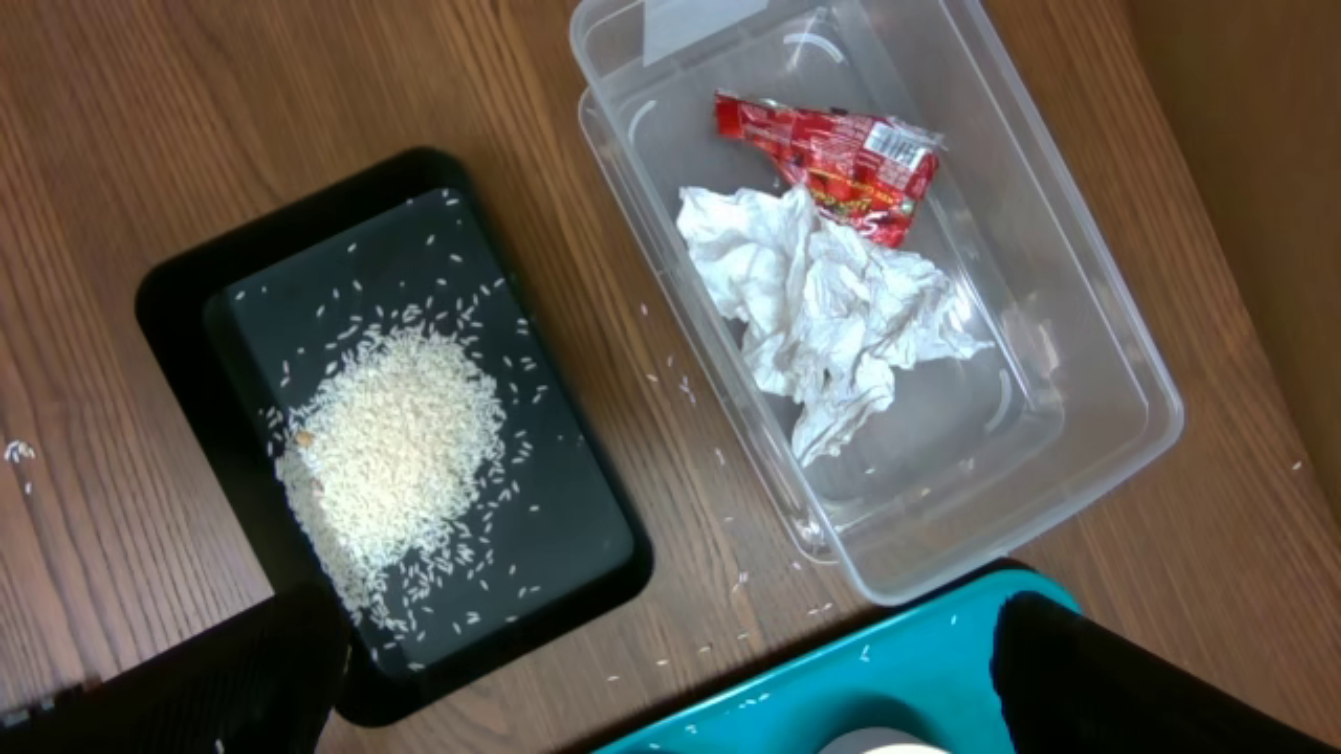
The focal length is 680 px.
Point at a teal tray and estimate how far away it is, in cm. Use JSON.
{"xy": [902, 677], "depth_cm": 41.7}
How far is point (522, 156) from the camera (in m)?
0.409
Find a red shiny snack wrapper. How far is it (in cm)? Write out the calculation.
Position in the image: (864, 160)
Edges: (714, 111), (924, 195)
Apparent size = √((924 − 714)² + (195 − 111)²) = 226 px
Physical size ≈ 13.1 cm
Distance from the camera = focal length × physical size ÷ apparent size = 680 × 13.1 ÷ 226 = 39.4 cm
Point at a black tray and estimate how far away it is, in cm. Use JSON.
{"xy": [258, 279], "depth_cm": 39.1}
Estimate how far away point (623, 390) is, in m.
0.410
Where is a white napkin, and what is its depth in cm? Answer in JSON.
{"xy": [845, 302], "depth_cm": 38.3}
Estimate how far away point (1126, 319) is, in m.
0.329
